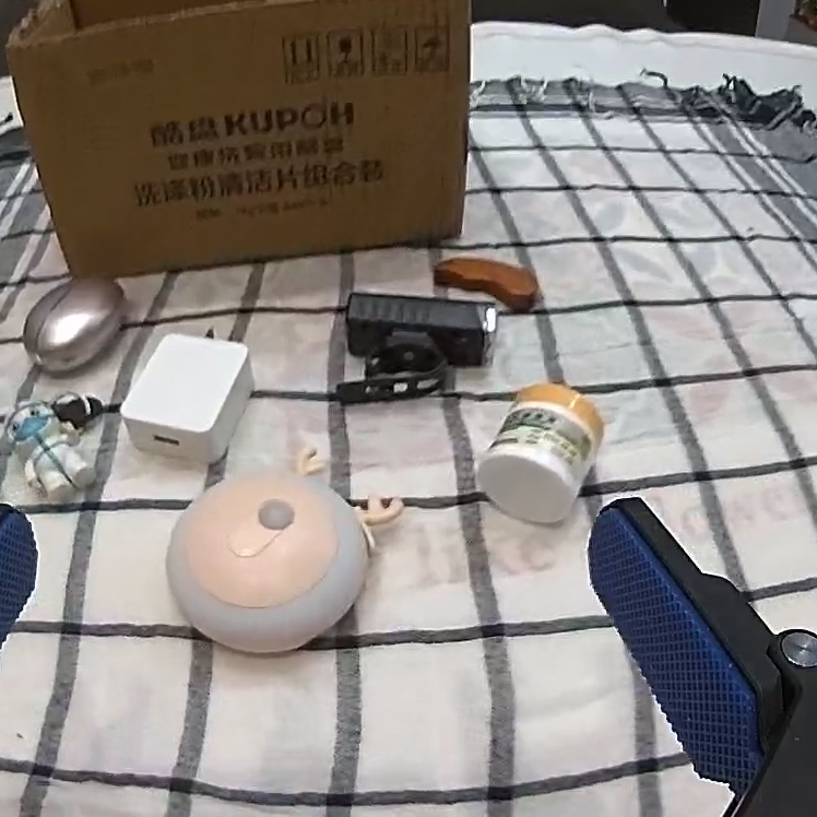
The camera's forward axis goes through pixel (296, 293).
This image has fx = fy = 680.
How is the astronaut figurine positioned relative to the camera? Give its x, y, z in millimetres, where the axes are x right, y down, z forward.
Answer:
(-111, 55, 272)
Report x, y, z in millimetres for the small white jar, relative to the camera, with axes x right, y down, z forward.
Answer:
(81, 49, 224)
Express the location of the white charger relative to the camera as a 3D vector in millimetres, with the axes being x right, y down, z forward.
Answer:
(-51, 36, 281)
